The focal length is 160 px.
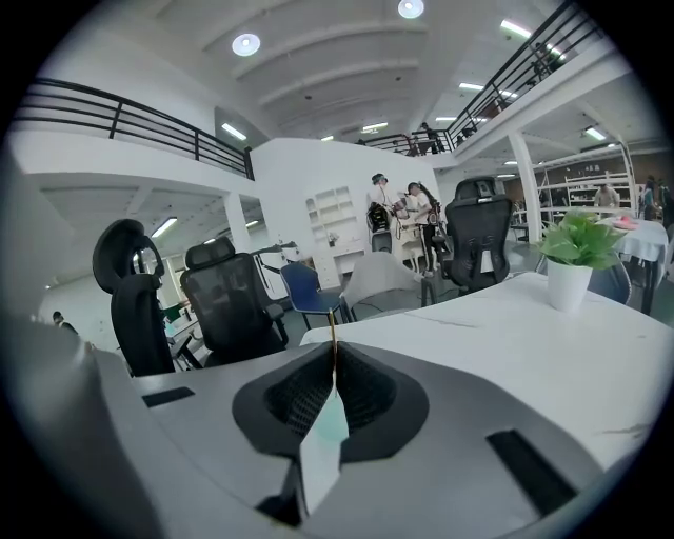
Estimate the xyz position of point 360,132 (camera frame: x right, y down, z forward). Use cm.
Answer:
(91.9, -468.4, 450.5)

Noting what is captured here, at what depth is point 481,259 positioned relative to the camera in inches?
41.80

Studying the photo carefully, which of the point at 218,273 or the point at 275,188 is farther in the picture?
the point at 275,188

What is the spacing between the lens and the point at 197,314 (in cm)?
95.9

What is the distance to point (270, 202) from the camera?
3681 mm

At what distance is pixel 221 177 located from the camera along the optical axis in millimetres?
2600

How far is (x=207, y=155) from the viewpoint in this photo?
2.504 meters

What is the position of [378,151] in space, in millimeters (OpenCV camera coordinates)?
(1168, -3045, 3557)

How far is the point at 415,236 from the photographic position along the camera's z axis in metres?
3.086

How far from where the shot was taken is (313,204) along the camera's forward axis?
369.5 cm

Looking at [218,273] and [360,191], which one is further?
[360,191]

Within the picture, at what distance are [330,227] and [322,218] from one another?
0.294m

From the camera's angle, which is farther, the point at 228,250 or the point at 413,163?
the point at 413,163

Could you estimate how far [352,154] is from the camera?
3.548 metres

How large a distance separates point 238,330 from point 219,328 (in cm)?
14.9

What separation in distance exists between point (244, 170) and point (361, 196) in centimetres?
319.6

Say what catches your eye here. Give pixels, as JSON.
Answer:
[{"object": "spoon", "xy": [332, 324]}, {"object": "cup", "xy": [328, 428]}]

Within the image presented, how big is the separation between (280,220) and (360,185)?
2155 millimetres
